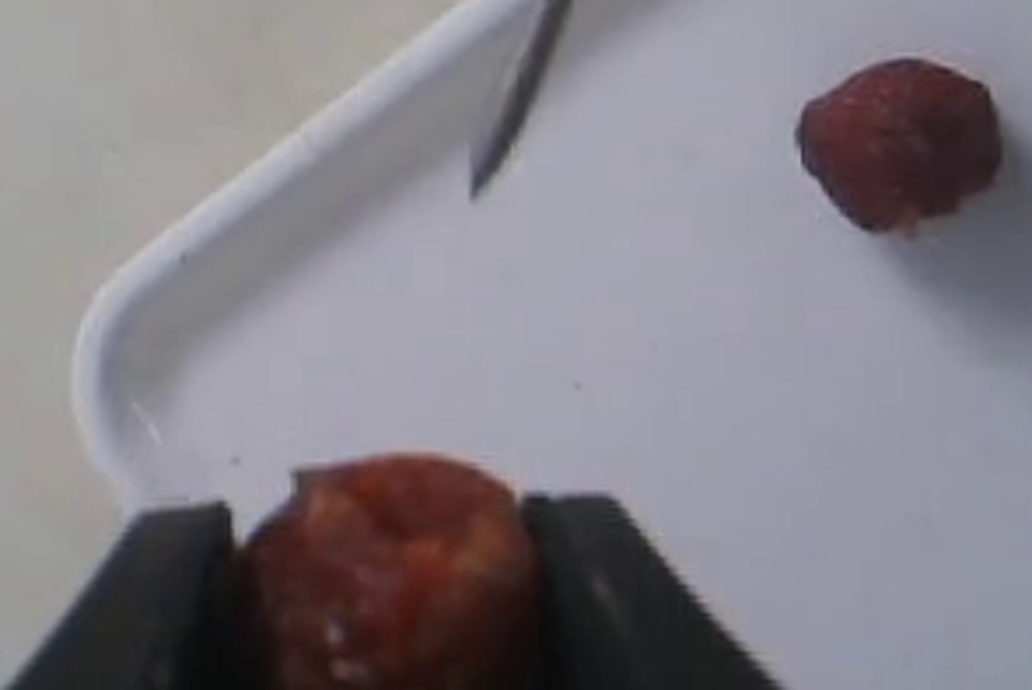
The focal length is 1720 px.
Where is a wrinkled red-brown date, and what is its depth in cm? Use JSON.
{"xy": [393, 583], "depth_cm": 10.2}
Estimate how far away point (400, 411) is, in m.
0.314
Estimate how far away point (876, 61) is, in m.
0.272
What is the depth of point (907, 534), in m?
0.283
